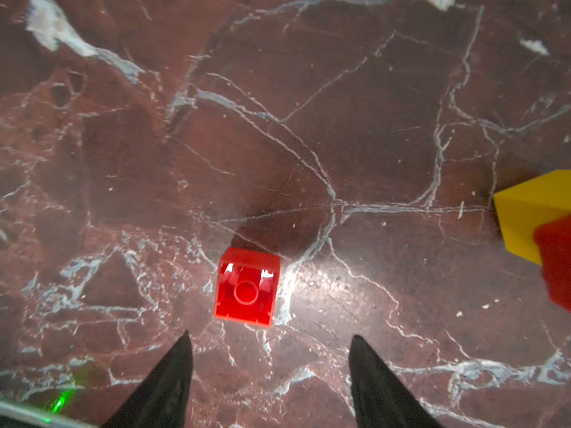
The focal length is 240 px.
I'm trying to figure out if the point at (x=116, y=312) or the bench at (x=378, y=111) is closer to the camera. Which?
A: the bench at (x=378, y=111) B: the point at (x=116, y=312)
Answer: A: the bench at (x=378, y=111)
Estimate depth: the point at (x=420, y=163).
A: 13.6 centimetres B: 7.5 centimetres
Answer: A: 13.6 centimetres
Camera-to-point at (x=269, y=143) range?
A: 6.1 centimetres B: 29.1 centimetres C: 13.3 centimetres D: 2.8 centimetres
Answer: C: 13.3 centimetres
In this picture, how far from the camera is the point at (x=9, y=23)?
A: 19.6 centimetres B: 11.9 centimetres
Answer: B: 11.9 centimetres
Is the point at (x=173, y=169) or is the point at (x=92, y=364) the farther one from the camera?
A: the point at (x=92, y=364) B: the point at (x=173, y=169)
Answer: A: the point at (x=92, y=364)
